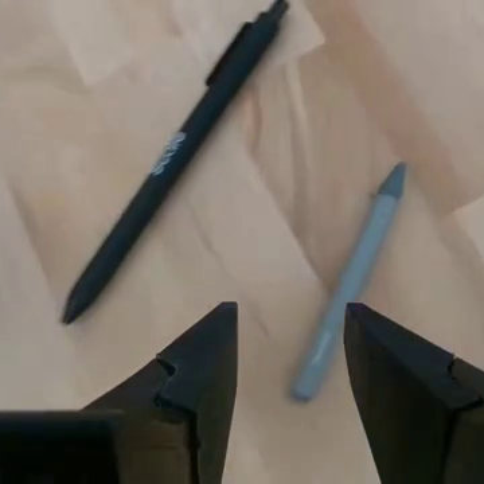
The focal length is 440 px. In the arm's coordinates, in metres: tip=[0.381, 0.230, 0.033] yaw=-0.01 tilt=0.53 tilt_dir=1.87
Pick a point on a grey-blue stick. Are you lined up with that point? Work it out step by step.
Grey-blue stick: at (351, 284)
Where the gripper would land: (309, 316)
Error right in the image ≈ 0.014 m
Error up in the image ≈ 0.011 m
Image right, in the arm's axes = (cos(yaw), sin(yaw)) = (cos(-0.01), sin(-0.01)) = (1.000, -0.010)
Image up, in the arm's axes = (-sin(yaw), cos(yaw)) = (0.010, 1.000)
Move = error right × image right + error up × image up = 0.014 × (1.000, -0.010) + 0.011 × (0.010, 1.000) = (0.014, 0.011) m
Goal = tip + move = (0.381, 0.230) + (0.014, 0.011) = (0.395, 0.241) m
Distance to move = √(0.014² + 0.011²) = 0.018 m
Lined up (within 0.02 m)? 0.018 < 0.02, so yes
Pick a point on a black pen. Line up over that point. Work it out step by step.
Black pen: at (171, 162)
Where the gripper would land: (309, 316)
Error right in the image ≈ -0.049 m
Error up in the image ≈ 0.057 m
Image right, in the arm's axes = (cos(yaw), sin(yaw)) = (cos(-0.01), sin(-0.01)) = (1.000, -0.010)
Image up, in the arm's axes = (-sin(yaw), cos(yaw)) = (0.010, 1.000)
Move = error right × image right + error up × image up = -0.049 × (1.000, -0.010) + 0.057 × (0.010, 1.000) = (-0.048, 0.057) m
Goal = tip + move = (0.381, 0.230) + (-0.048, 0.057) = (0.333, 0.287) m
Distance to move = √((-0.048)² + 0.057²) = 0.075 m
Lined up to begin with (within 0.02 m)? 0.075 ≥ 0.02, so no
